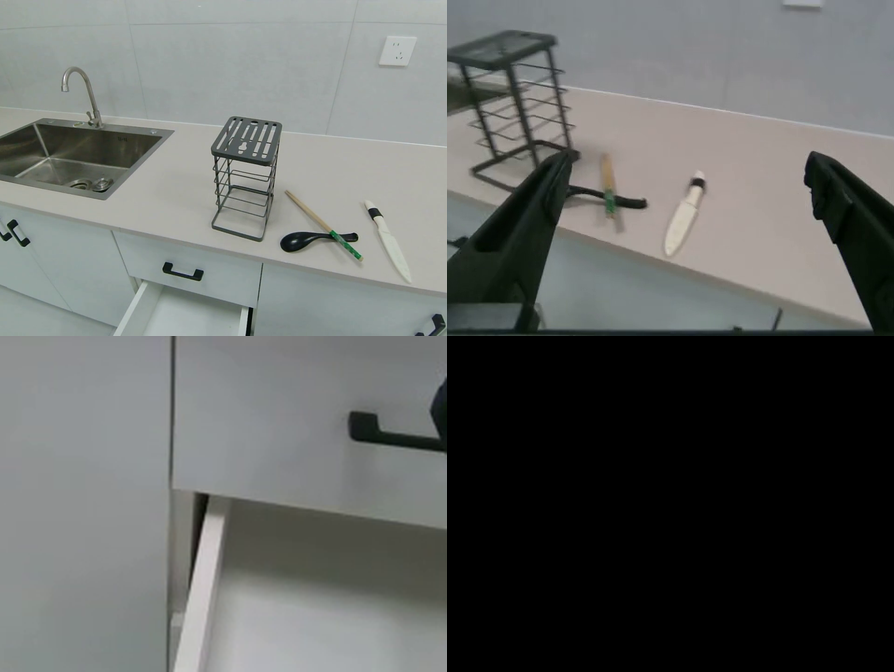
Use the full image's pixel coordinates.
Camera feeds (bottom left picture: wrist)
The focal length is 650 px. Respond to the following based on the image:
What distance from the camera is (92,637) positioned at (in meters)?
0.791

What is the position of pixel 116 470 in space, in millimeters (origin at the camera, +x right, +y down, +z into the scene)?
(-99, -30, 578)

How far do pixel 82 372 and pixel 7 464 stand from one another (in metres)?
0.142

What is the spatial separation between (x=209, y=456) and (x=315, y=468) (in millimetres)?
88

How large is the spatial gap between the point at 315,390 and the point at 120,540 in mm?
262

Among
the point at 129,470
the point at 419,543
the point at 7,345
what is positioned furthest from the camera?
the point at 419,543

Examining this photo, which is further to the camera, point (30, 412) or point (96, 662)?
point (96, 662)

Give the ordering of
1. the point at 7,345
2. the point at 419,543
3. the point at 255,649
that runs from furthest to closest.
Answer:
1. the point at 419,543
2. the point at 255,649
3. the point at 7,345

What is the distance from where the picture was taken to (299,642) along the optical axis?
27.55 inches

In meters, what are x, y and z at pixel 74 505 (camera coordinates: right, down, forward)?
(-0.147, 0.002, 0.622)

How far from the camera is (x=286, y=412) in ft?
1.676

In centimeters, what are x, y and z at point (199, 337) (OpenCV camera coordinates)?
(-1.9, -12.2, 46.7)

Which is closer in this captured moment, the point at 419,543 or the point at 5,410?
the point at 5,410

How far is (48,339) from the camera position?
481mm

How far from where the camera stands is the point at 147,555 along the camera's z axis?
0.662 meters

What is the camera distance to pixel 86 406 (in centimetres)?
52.6

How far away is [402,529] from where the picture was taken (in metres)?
0.807

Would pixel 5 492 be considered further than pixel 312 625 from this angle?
No

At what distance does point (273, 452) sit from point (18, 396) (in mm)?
218

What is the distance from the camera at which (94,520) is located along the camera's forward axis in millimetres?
633

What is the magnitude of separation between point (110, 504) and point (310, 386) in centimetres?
22.9

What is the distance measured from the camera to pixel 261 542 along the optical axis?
77.8 cm

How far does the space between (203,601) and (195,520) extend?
0.102 meters
